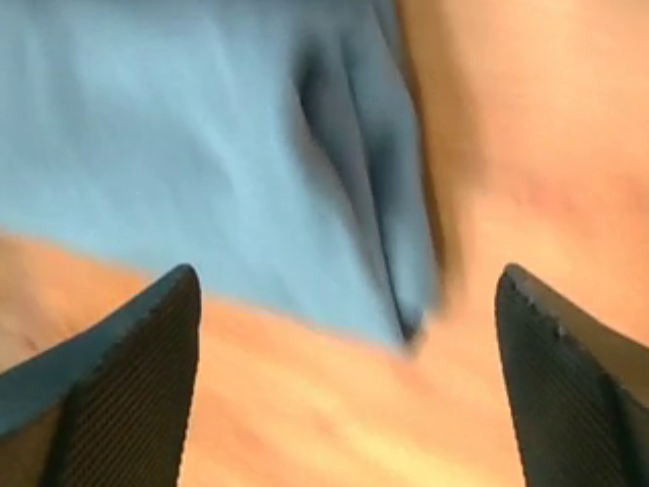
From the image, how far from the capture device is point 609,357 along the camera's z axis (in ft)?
0.318

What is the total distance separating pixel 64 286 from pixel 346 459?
19.3cm

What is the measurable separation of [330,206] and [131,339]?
0.388 ft

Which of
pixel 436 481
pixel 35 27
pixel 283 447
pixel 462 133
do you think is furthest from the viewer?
pixel 283 447

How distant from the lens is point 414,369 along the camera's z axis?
0.972 feet

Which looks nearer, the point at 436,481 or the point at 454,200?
the point at 454,200

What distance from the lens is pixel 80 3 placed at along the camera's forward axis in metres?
0.240

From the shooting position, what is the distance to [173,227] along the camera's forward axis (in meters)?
0.258

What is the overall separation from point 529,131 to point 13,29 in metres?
0.172

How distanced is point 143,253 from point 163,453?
0.159 m

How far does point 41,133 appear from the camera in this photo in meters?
0.271

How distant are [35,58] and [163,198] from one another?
64 mm

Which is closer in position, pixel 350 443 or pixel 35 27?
pixel 35 27

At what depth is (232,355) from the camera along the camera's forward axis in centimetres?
37.6

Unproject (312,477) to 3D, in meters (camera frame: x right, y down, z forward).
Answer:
(-0.006, 0.114, 0.397)

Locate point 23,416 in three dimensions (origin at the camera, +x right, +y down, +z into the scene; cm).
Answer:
(-3.0, 1.7, 8.1)

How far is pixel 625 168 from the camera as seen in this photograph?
193 mm

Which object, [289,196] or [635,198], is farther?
[289,196]

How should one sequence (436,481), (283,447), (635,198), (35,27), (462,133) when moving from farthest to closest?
(283,447) → (436,481) → (35,27) → (462,133) → (635,198)

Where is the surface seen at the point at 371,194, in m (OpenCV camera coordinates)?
(0.013, -0.014, 0.226)

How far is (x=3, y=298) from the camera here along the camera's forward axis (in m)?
0.522

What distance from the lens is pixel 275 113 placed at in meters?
0.204

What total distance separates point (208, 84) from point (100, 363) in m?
0.132
